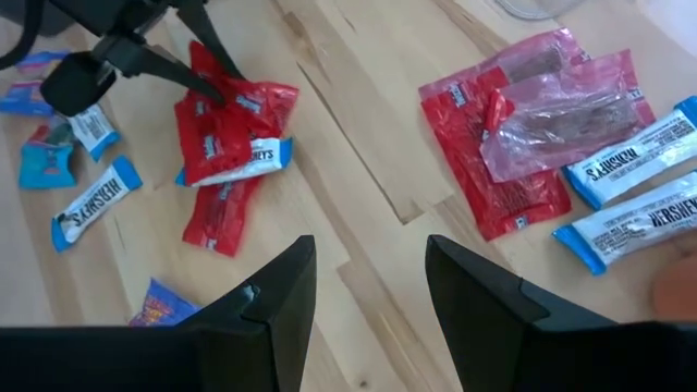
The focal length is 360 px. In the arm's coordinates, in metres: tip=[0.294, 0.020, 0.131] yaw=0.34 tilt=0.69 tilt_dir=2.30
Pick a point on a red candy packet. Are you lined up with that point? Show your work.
Red candy packet: at (512, 205)
Where the gripper would land if lowered straight down: (424, 274)
Offset right in the picture ~ 0.059 m
Offset up in the picture ~ 0.044 m
Picture right, in the arm's axes = (cos(yaw), sin(yaw)) = (cos(0.34), sin(0.34)) = (0.943, 0.333)
Picture up, in the arm's axes = (-sin(yaw), cos(yaw)) = (-0.333, 0.943)
Move = offset right * picture right + offset up * picture up = 0.059 * (0.943, 0.333) + 0.044 * (-0.333, 0.943) = (0.041, 0.061) m
New position = tip + move = (0.294, 0.020) + (0.041, 0.061) = (0.335, 0.081) m
Distance to move = sqrt(0.041**2 + 0.061**2) = 0.073 m
Lined up (within 0.02 m)? 0.073 >= 0.02, so no
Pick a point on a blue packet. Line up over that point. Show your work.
Blue packet: at (47, 148)
Where the gripper would land if lowered straight down: (424, 274)
Offset right in the picture ~ -0.337 m
Offset up in the picture ~ 0.117 m
Picture right, in the arm's axes = (cos(yaw), sin(yaw)) = (cos(0.34), sin(0.34)) = (0.943, 0.333)
Picture up, in the arm's axes = (-sin(yaw), cos(yaw)) = (-0.333, 0.943)
Move = offset right * picture right + offset up * picture up = -0.337 * (0.943, 0.333) + 0.117 * (-0.333, 0.943) = (-0.357, -0.002) m
New position = tip + move = (0.294, 0.020) + (-0.357, -0.002) = (-0.063, 0.018) m
Distance to move = sqrt((-0.357)**2 + (-0.002)**2) = 0.357 m
Lined up to begin with (within 0.02 m)? 0.357 >= 0.02, so no
